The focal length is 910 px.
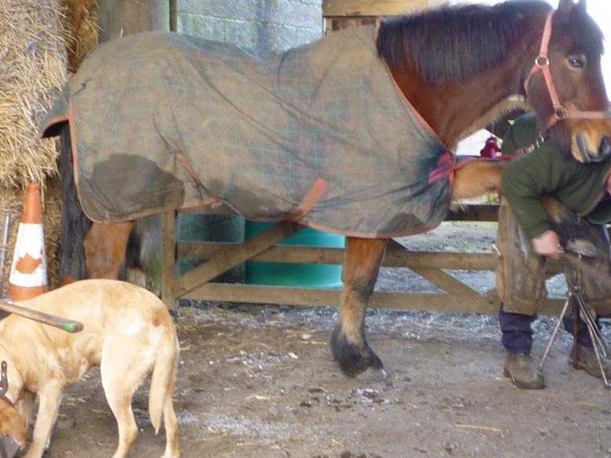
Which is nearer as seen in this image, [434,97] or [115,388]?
[115,388]

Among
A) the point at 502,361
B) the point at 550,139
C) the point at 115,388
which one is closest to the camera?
the point at 115,388

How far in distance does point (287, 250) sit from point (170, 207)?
4.02 ft

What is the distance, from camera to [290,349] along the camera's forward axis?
198 inches

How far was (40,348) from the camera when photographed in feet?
10.6

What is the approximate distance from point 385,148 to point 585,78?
3.04ft

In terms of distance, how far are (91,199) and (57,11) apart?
1357mm

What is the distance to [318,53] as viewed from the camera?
424cm

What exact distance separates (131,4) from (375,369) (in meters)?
2.61

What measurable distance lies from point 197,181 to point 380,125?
0.90m

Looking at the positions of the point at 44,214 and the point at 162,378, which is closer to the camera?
the point at 162,378

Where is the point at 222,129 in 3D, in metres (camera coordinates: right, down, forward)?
(-0.38, -0.46, 4.18)

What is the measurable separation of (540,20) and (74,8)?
9.51ft

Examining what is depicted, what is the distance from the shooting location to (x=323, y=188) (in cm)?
415

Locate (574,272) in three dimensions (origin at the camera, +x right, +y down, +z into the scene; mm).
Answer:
(1299, 213, 4384)

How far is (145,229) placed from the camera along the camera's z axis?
552 cm

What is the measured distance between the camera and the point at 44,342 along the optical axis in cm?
324

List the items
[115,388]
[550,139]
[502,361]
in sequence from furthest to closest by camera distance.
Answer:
[502,361], [550,139], [115,388]

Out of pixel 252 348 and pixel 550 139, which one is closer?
pixel 550 139

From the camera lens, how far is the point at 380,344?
17.0ft

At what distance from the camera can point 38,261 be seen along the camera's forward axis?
406 centimetres

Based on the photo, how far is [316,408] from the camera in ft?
13.3

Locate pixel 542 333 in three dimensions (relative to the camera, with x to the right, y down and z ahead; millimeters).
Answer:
(1391, 615, 5339)
